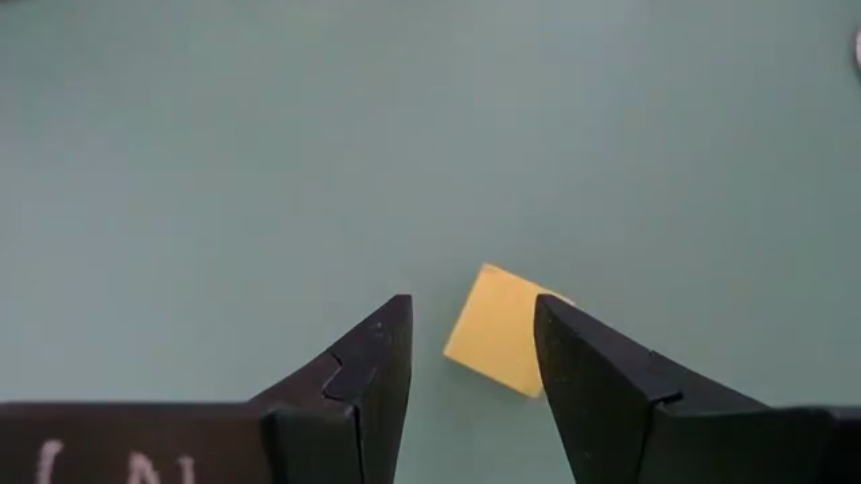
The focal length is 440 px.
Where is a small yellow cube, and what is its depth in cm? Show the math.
Position in the image: (501, 330)
Edges: (489, 377), (532, 283)
Apparent size = √((532 - 489)² + (377 - 283)²) = 103 px
True size ≈ 2.9 cm
Distance = focal length × true size / apparent size = 440 × 2.9 / 103 = 12.4 cm
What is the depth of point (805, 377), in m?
0.129
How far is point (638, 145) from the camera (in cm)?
15.3
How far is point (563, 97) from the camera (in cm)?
15.9
